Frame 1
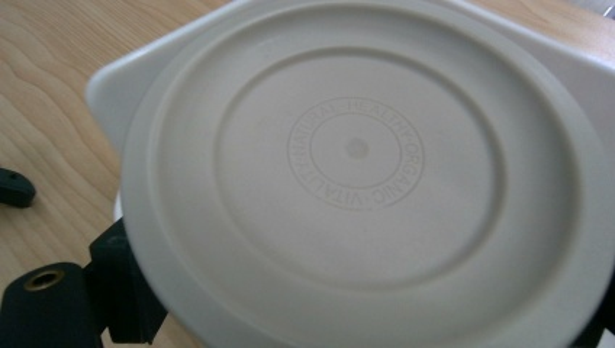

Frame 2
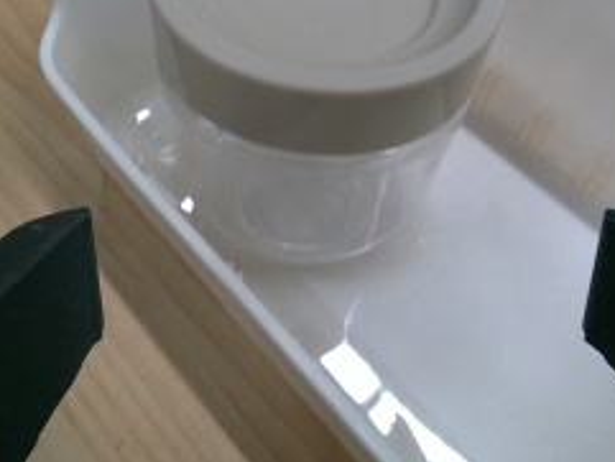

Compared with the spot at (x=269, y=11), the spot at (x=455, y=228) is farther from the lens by seventy-five millimetres.
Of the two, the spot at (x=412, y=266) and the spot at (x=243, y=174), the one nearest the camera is the spot at (x=243, y=174).
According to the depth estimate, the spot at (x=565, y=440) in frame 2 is one hundred sixty-one millimetres from the camera.
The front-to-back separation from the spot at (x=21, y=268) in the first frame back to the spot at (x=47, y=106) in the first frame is fifty-eight millimetres.
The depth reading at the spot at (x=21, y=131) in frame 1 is two hundred millimetres.
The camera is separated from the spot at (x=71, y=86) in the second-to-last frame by two hundred twenty-three millimetres.
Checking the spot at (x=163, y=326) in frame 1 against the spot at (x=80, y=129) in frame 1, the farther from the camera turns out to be the spot at (x=80, y=129) in frame 1.
